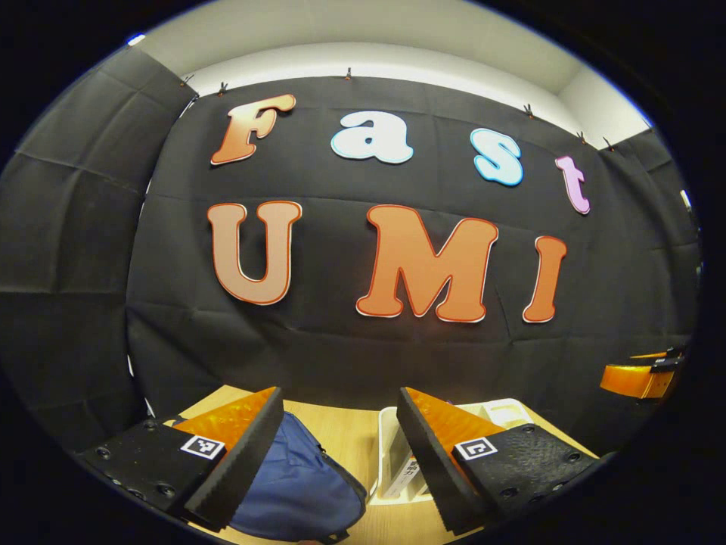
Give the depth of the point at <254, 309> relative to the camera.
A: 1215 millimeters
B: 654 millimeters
B: 654 millimeters
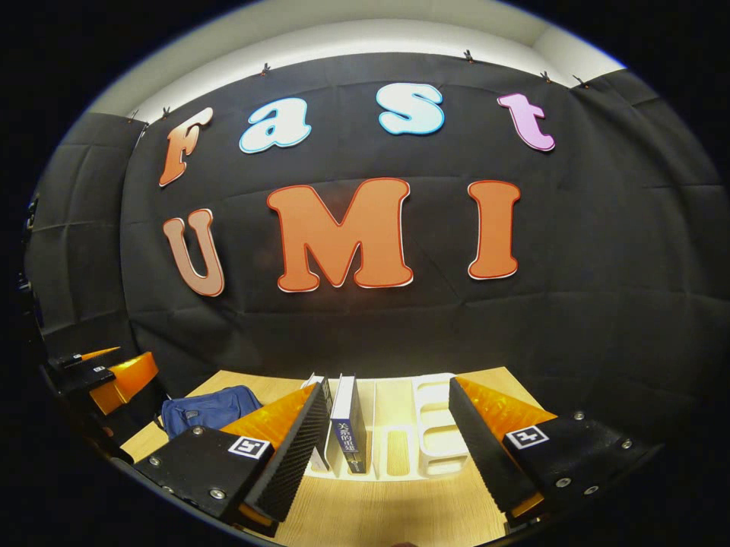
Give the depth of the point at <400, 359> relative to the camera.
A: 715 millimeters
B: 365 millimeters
A: 715 millimeters
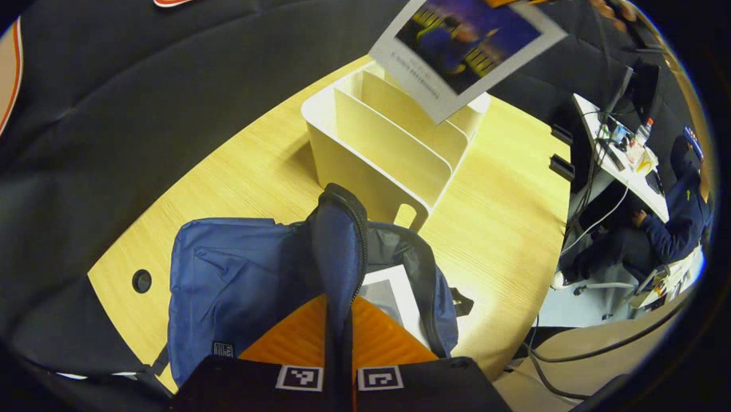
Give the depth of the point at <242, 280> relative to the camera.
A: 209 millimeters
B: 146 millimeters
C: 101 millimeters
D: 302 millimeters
D: 302 millimeters
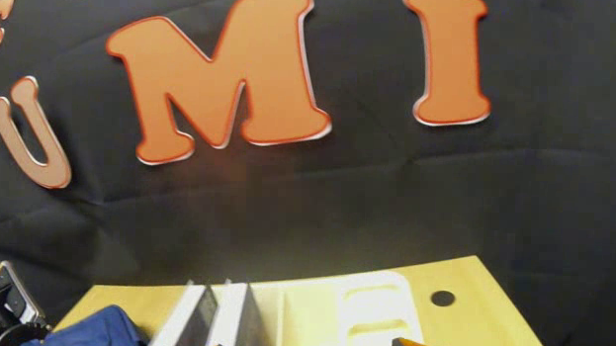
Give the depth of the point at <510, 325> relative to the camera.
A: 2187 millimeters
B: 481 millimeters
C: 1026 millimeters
B: 481 millimeters
